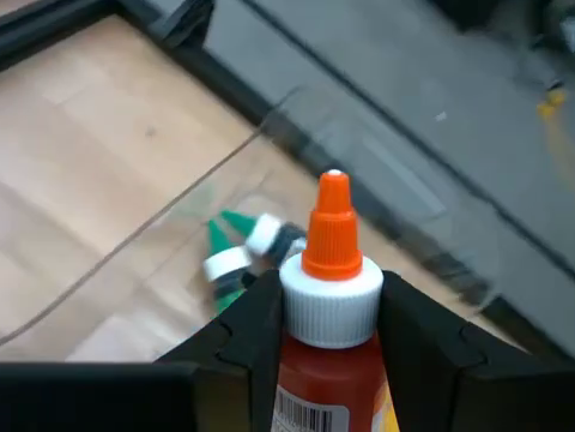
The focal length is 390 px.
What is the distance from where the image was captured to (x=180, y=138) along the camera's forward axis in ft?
1.010

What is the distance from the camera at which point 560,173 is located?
229.9 centimetres

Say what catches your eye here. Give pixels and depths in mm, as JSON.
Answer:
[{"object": "sauce bottle", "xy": [328, 313], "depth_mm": 87}]

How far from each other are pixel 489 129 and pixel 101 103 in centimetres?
229.2

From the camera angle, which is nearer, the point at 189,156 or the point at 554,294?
the point at 189,156

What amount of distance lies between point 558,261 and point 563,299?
0.211 m

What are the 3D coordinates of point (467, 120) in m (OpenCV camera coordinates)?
(0.978, -0.517, 2.096)

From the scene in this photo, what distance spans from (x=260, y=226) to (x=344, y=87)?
1.632 meters

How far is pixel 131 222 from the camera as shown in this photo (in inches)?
10.50

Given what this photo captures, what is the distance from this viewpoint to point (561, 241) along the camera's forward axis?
203.0cm

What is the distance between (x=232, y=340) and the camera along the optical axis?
0.216 ft

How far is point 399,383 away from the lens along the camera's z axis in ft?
0.267

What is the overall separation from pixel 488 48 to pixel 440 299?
2717 millimetres

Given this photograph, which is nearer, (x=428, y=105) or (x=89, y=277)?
(x=89, y=277)

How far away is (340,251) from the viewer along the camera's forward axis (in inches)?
3.57

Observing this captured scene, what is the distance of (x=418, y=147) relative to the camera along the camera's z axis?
6.000 ft

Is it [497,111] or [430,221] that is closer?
[430,221]

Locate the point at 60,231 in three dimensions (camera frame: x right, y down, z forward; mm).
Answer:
(-145, 10, 247)
